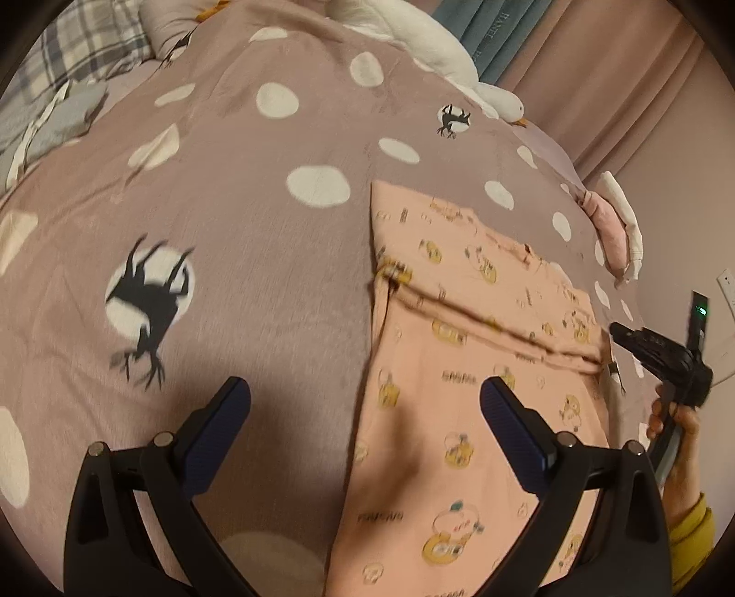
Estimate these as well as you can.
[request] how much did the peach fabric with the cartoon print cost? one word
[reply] unknown
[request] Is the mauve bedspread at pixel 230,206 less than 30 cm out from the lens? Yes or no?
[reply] yes
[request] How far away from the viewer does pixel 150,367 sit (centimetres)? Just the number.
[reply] 11.9
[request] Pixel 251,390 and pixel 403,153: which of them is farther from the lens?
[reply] pixel 403,153
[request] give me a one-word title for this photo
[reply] bedroom
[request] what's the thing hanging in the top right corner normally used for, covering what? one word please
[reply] windows
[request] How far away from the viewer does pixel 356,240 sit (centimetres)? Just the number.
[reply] 23.6
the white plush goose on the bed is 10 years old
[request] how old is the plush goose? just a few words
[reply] 10 years old
